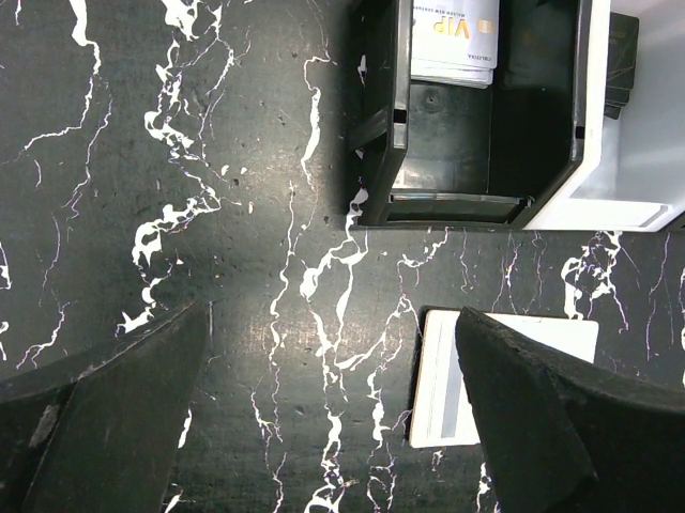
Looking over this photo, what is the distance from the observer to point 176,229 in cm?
26.3

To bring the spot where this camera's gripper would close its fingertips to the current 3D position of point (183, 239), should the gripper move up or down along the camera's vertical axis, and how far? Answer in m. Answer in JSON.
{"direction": "up", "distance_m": 0.031}

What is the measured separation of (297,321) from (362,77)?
0.17 meters

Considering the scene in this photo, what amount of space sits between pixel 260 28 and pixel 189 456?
0.929 ft

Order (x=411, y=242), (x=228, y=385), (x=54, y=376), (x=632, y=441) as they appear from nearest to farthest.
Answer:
(x=632, y=441) → (x=54, y=376) → (x=228, y=385) → (x=411, y=242)

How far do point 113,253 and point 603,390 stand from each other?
259 millimetres

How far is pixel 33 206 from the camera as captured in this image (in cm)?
24.2

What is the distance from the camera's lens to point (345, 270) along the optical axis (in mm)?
292

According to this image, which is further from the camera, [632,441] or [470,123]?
[470,123]

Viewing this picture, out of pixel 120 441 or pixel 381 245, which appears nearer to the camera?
pixel 120 441

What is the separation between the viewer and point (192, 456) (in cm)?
27.7

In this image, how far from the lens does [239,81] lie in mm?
265

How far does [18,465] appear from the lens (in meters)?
0.06

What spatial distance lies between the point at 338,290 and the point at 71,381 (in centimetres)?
22.0

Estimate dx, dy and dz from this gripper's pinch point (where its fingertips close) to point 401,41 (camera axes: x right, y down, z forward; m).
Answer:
(0.035, -0.128, 0.059)

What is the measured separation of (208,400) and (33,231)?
0.15m

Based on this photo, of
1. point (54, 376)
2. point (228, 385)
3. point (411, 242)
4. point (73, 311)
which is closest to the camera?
point (54, 376)

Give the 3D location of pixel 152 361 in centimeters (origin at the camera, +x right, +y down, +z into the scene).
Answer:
(-4.6, 2.6, 10.5)

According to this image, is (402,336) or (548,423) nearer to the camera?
(548,423)

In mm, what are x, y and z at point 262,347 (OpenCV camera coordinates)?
(-49, 60, 283)

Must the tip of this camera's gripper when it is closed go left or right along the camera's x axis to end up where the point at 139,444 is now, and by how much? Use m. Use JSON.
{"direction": "left", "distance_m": 0.045}

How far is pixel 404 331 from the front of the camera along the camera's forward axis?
307 mm

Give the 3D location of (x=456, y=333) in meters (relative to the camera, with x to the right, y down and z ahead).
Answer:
(0.043, 0.026, 0.149)

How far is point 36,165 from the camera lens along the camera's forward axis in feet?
0.79

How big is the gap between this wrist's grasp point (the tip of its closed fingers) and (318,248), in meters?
0.14

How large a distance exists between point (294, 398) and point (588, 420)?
0.24 m

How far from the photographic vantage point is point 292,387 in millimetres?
290
